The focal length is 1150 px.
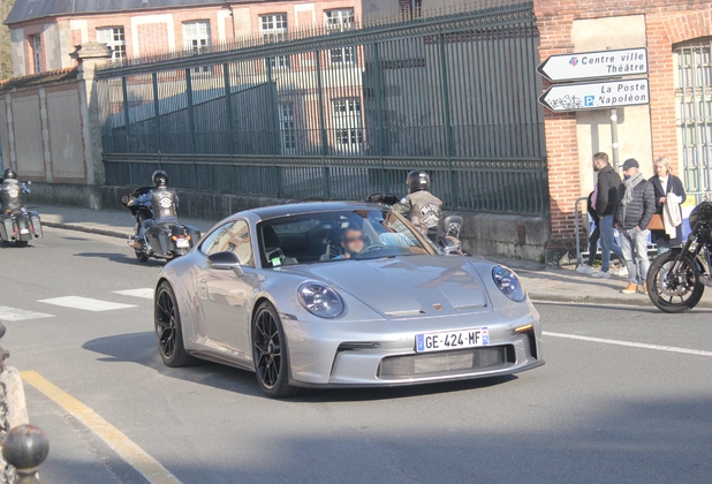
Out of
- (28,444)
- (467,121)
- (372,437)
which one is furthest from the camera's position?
(467,121)

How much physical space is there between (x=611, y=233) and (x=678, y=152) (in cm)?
250

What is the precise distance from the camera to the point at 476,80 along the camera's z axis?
695 inches

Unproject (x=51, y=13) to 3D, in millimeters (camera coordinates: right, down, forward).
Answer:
(-16036, -12035, 60273)

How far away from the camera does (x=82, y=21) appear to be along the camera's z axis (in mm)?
60557

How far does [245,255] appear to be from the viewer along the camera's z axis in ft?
28.9

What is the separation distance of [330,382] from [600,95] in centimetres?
944

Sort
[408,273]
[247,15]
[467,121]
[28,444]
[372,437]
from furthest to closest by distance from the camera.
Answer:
[247,15] → [467,121] → [408,273] → [372,437] → [28,444]

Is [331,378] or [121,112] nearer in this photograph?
[331,378]

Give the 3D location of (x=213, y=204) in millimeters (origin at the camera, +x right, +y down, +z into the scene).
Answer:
(-3334, -877, 26839)

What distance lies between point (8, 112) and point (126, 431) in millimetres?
34159

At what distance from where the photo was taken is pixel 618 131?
1614cm

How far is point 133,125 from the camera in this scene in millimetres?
31401

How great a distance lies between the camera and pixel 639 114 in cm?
1611

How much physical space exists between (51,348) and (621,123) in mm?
8722

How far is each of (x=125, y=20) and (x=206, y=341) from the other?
54.4 m

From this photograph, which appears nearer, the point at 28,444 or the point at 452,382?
the point at 28,444

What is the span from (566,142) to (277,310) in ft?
30.3

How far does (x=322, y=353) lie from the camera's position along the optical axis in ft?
24.3

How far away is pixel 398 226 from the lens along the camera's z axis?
9173 mm

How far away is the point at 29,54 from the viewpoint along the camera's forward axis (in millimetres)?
63047

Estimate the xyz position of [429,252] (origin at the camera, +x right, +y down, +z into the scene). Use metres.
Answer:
(0.57, 0.09, 8.92)
